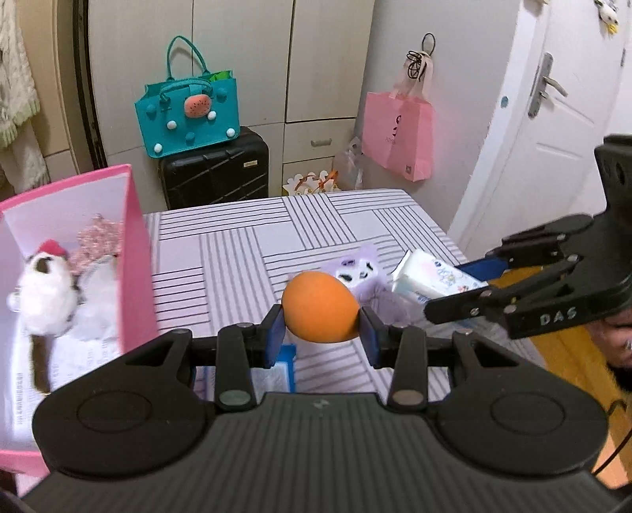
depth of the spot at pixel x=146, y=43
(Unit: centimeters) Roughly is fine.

62

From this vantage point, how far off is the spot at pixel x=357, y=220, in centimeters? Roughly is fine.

41

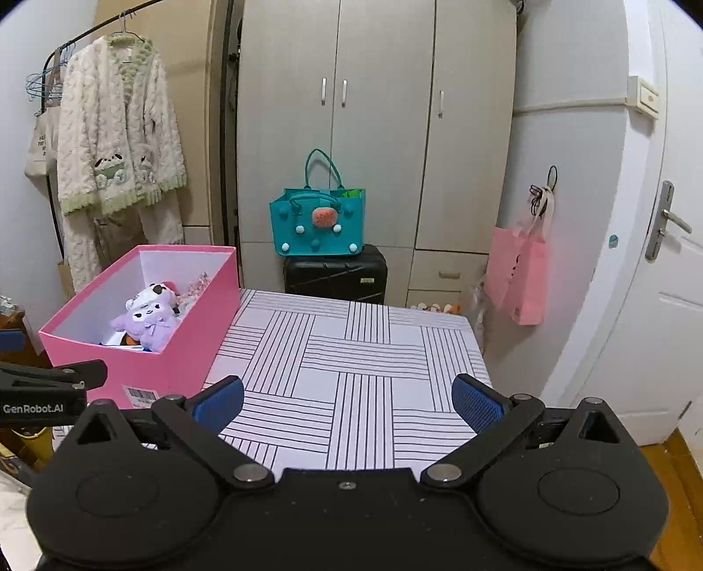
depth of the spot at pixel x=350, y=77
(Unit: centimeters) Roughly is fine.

93

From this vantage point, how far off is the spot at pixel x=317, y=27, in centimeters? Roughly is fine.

82

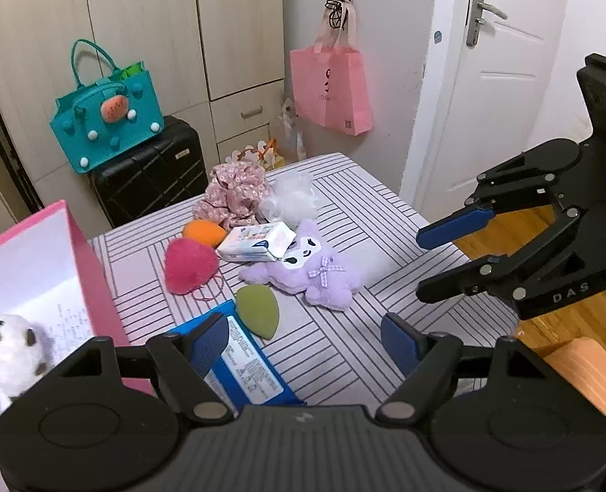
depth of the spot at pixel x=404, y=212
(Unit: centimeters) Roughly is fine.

42

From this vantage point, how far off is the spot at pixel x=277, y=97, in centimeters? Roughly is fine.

122

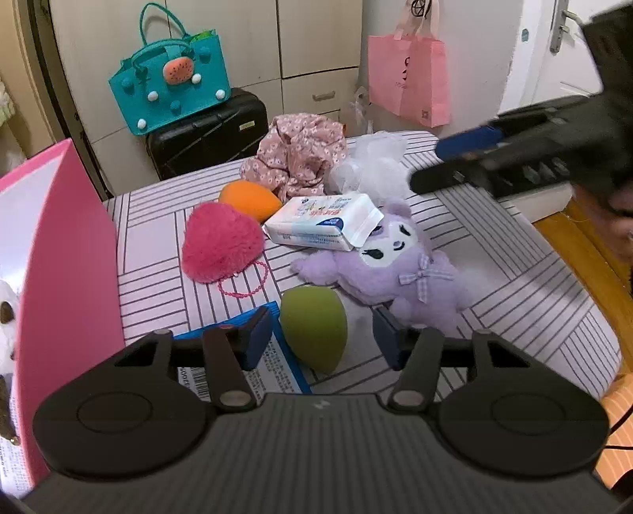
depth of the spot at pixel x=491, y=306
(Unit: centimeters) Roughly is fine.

20

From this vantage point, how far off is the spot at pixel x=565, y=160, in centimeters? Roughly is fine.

10

